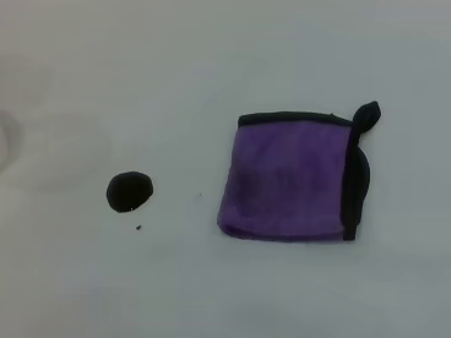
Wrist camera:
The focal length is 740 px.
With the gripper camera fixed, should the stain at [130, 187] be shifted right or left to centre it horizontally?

right

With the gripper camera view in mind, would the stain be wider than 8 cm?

No

